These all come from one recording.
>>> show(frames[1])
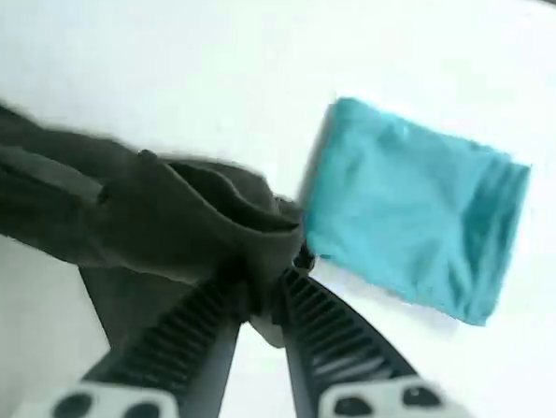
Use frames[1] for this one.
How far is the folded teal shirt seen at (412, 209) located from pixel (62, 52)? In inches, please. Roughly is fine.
My estimate is 12 inches.
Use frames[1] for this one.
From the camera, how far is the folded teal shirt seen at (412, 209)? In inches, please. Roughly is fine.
Roughly 13 inches from the viewpoint.
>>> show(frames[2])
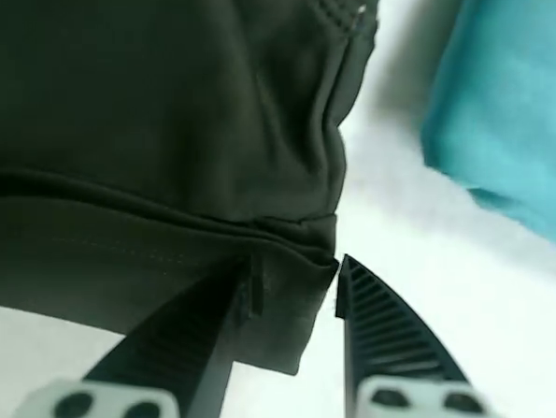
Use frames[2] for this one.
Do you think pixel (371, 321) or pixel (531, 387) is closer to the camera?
Pixel (371, 321) is closest.
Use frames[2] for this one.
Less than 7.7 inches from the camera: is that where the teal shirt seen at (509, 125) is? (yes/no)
Yes.
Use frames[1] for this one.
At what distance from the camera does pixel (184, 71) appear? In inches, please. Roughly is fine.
The depth is 13 inches.
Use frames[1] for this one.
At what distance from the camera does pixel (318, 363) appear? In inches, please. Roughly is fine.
4 inches, roughly.
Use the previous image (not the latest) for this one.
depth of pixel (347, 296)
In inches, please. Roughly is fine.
I'd estimate 13 inches.
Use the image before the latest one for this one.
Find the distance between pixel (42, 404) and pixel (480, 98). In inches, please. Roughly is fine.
They're about 16 inches apart.
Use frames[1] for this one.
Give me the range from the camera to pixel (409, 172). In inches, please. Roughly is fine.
I'd estimate 13 inches.
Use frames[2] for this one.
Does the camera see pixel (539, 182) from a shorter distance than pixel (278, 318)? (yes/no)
Yes.
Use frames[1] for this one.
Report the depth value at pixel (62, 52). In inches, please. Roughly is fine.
That's 13 inches.
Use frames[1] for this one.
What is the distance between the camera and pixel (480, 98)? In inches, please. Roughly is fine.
15 inches.
